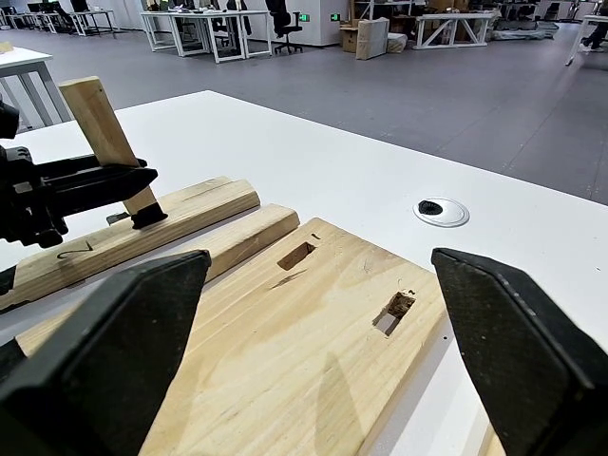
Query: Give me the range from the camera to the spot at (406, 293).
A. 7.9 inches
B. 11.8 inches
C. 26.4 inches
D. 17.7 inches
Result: A.
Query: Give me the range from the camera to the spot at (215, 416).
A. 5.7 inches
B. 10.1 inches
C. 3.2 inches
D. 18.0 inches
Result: A.
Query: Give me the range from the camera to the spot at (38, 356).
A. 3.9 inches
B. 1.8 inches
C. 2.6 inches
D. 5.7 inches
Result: B.
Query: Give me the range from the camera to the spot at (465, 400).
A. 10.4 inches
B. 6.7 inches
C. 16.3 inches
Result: B.
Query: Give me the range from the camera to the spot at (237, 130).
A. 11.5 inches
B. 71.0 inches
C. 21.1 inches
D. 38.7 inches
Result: C.
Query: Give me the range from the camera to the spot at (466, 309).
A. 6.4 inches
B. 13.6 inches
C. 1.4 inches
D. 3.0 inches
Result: D.
